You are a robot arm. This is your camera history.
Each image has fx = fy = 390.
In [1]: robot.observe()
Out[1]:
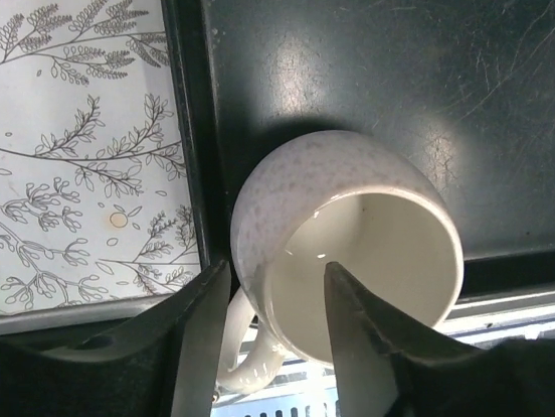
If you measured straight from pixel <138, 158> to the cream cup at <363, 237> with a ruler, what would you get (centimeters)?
12.6 centimeters

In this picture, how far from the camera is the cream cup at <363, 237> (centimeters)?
21.4 centimeters

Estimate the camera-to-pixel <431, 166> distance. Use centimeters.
22.3 centimeters

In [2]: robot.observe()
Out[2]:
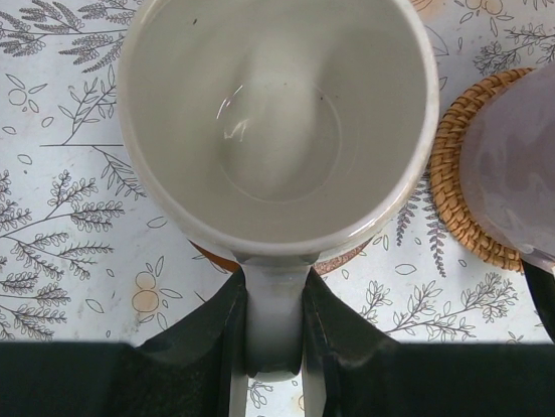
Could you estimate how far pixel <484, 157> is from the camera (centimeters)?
15.7 centimeters

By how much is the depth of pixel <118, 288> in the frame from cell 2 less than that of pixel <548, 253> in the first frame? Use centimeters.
6.6 centimeters

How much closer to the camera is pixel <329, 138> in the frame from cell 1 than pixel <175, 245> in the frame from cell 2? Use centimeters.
3.0 centimeters

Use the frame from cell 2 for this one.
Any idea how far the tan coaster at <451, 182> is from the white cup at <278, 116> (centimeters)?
9.3 centimeters

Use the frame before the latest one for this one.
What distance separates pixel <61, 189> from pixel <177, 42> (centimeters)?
9.8 centimeters

